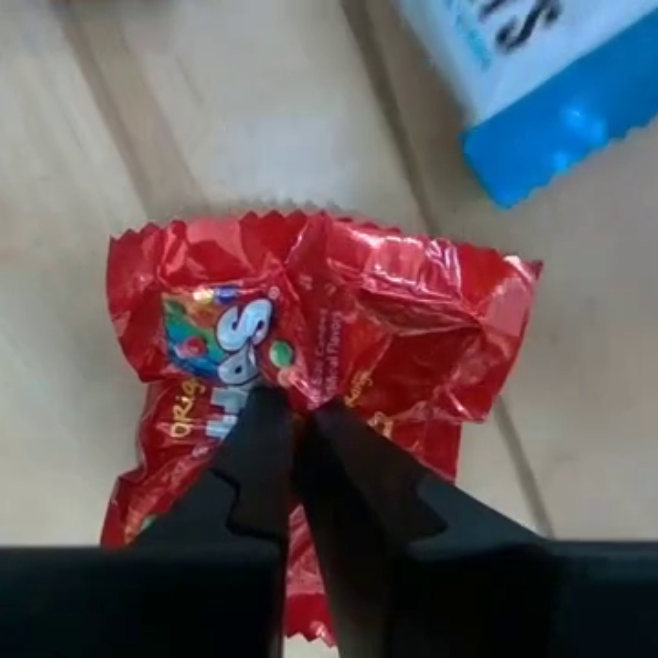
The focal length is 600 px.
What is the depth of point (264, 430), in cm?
8.8
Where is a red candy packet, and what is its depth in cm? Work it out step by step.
Location: (406, 339)
Endpoints: (141, 379), (503, 379)
Apparent size = 503 - 141 = 362 px
True size ≈ 6.0 cm
Distance = focal length · true size / apparent size = 600 · 6.0 / 362 = 9.9 cm
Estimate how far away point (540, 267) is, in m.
0.091
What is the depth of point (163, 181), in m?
0.099
